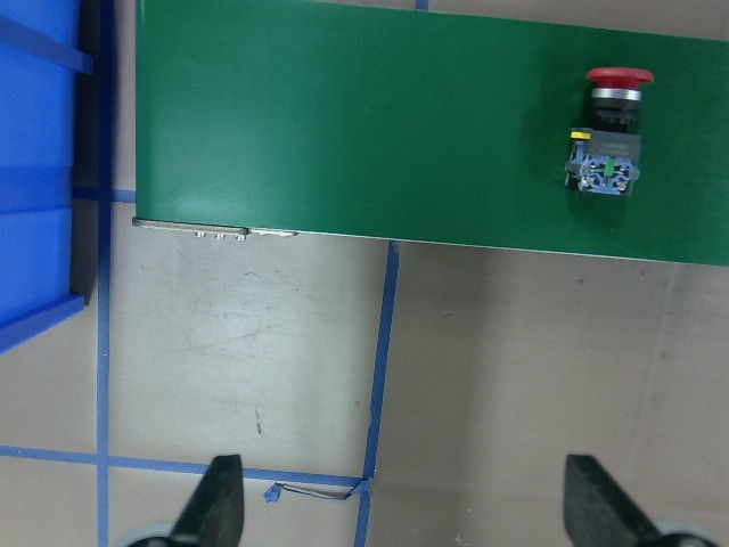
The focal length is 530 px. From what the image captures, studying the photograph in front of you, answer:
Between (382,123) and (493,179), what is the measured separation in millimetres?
85

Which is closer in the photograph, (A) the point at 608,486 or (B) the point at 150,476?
(A) the point at 608,486

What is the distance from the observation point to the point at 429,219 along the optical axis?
36.7 centimetres

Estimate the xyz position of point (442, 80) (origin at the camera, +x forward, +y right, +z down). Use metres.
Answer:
(0.351, 0.050, -0.130)

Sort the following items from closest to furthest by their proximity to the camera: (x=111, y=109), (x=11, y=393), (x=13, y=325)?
(x=13, y=325) → (x=111, y=109) → (x=11, y=393)

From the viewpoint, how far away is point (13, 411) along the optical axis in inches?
18.35

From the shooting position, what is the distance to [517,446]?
0.478 metres

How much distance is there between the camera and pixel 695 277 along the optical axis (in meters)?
0.449

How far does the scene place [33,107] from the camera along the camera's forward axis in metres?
0.356

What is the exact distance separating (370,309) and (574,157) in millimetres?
200

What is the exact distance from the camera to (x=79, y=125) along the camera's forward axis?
1.375 feet

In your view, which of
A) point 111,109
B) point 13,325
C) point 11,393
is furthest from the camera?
point 11,393

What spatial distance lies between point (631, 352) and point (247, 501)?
1.213 feet

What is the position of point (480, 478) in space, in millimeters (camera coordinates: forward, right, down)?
(484, 103, 185)

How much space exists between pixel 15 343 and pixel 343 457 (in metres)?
0.275

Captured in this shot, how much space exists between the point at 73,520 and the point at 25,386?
0.134 m

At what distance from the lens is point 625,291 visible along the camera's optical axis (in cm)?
45.1

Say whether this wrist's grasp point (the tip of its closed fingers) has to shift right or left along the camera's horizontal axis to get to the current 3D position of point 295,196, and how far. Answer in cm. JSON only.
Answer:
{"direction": "left", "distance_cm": 6.2}

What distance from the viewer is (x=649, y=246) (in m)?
0.371

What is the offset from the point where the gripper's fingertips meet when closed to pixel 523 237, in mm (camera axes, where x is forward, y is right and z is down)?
(209, 96, -84)

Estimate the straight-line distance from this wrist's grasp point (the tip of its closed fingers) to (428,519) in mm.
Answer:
375

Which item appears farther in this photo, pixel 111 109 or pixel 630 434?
pixel 630 434

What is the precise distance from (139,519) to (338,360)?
24.1cm

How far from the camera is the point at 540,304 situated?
453 mm

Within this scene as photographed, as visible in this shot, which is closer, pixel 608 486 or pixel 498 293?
pixel 608 486

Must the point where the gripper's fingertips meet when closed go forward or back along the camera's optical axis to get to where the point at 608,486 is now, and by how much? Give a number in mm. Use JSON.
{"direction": "back", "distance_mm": 35}

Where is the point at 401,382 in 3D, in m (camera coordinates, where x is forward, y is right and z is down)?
(0.465, 0.030, 0.094)
